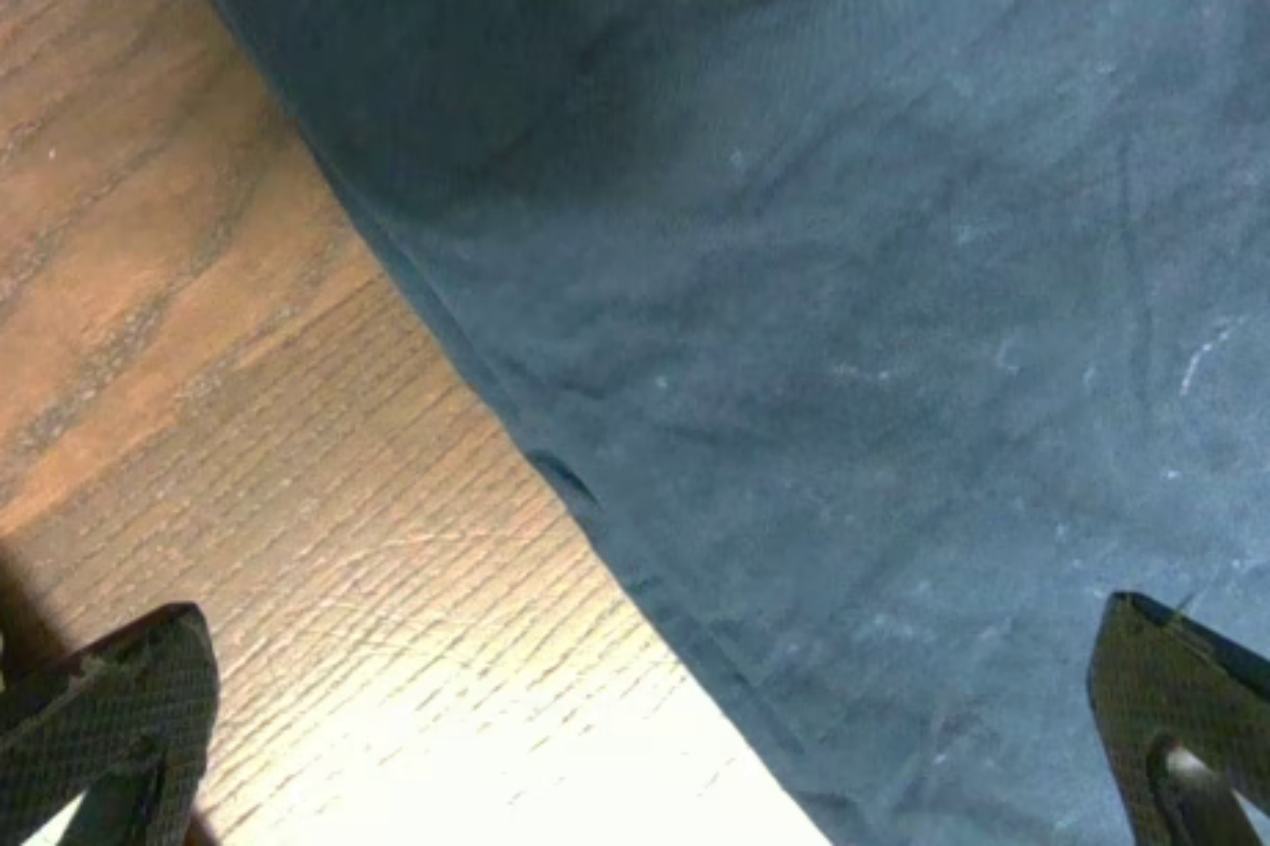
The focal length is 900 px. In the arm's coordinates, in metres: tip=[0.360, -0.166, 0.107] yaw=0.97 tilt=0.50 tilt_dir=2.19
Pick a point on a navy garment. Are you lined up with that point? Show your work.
Navy garment: pixel (957, 243)
Spot straight below the gripper: (555, 518)
Error right in the picture: about 0.093 m
Error up in the picture: about 0.065 m
Picture right, in the arm's axes = (cos(yaw), sin(yaw)) = (cos(0.97), sin(0.97)) = (0.565, 0.825)
Picture up, in the arm's axes = (-sin(yaw), cos(yaw)) = (-0.825, 0.565)
Move = error right * picture right + error up * picture up = 0.093 * (0.565, 0.825) + 0.065 * (-0.825, 0.565) = (-0.001, 0.113) m
Goal = tip + move = (0.360, -0.166) + (-0.001, 0.113) = (0.359, -0.053) m
Distance to move = sqrt((-0.001)^2 + 0.113^2) = 0.113 m
Lined up (within 0.02 m)? 0.113 >= 0.02, so no
